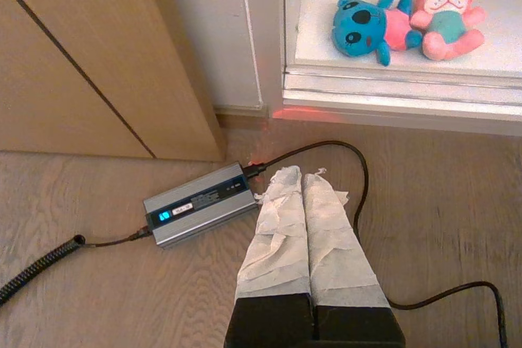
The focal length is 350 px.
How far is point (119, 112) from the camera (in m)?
0.61
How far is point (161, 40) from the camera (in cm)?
43.8
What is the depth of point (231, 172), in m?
0.74
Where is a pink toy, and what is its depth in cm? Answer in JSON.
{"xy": [447, 17], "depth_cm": 71.8}
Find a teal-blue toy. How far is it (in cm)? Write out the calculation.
Position in the image: (372, 27)
Edges: (332, 33), (421, 33)
Span in the image = 421 − 332 = 89 px
Real span ≈ 18.6 cm
Distance = focal length × real span / span in the image = 350 × 18.6 / 89 = 73.1 cm
